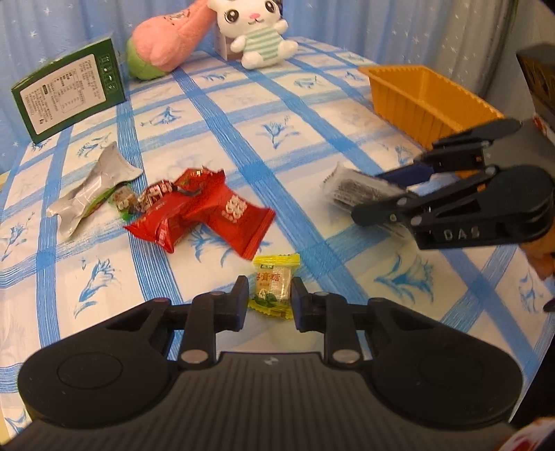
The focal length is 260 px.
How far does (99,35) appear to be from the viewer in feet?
1.59

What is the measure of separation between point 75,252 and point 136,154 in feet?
0.45

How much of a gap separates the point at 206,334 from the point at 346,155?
0.25 meters

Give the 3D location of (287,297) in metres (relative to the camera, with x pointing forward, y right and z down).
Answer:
(0.152, 0.010, 0.047)

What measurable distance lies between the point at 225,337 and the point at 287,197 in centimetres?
13.3

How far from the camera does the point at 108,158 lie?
23.3 cm

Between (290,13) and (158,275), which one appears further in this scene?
(290,13)

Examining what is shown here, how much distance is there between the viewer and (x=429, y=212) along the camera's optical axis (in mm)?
122

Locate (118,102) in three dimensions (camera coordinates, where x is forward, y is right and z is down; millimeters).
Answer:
(361, -266, -203)

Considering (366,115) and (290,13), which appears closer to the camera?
(366,115)

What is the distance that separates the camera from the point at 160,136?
0.958ft

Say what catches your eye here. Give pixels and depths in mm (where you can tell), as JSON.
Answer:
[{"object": "clear packet", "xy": [357, 189]}, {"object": "orange bin", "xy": [427, 101]}, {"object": "checked cloth", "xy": [312, 115], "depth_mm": 328}, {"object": "crumpled silver pouch", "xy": [92, 187], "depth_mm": 214}, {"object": "tiny green sweet", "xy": [122, 201], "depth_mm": 210}, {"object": "small yellow candy", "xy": [274, 290], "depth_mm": 155}]

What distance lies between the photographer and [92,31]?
465 mm

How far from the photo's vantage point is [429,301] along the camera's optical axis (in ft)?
0.56

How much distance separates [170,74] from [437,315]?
1.887 ft

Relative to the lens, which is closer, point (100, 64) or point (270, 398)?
point (270, 398)

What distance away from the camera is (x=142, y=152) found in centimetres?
27.4

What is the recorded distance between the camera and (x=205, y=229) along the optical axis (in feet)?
0.69
